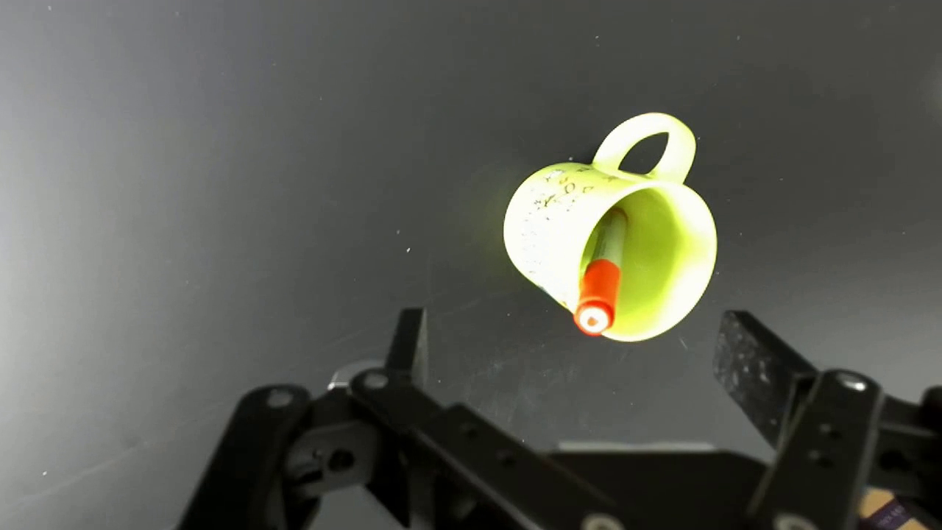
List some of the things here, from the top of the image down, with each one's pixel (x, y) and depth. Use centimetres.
yellow mug: [667, 264]; 30.7 cm
red marker: [600, 284]; 25.6 cm

